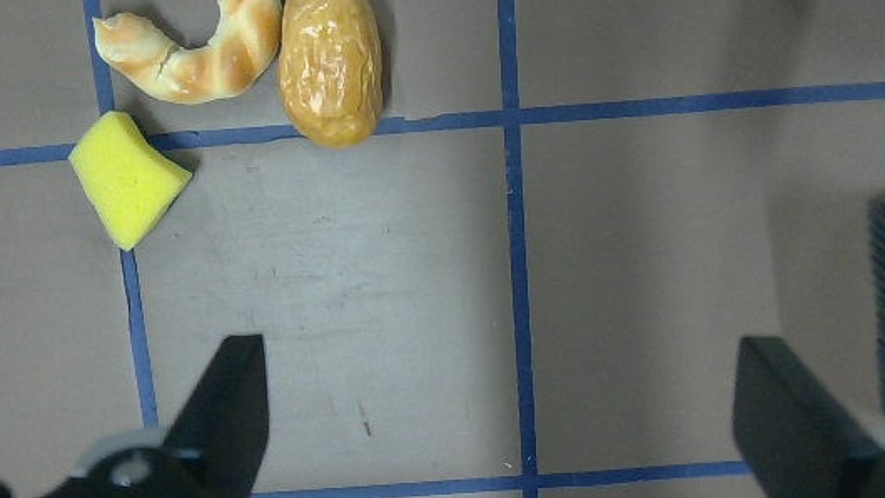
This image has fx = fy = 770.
[request] Is the yellow sponge wedge at pixel column 131, row 177's width bigger than 10 cm?
[reply] no
[request] From the camera, how far is the curved croissant at pixel column 204, row 74? Use a full sentence.
[reply] The estimated depth of the curved croissant at pixel column 204, row 74 from the camera is 42.0 cm.
[request] What's the range from the camera to the yellow sponge wedge at pixel column 131, row 177? Use a full sentence.
[reply] Relative to the camera, the yellow sponge wedge at pixel column 131, row 177 sits at a depth of 43.0 cm.
[request] Report the depth value at the brown bread roll at pixel column 331, row 60. Use a full sentence.
[reply] Seen from the camera, the brown bread roll at pixel column 331, row 60 lies at a depth of 39.6 cm.
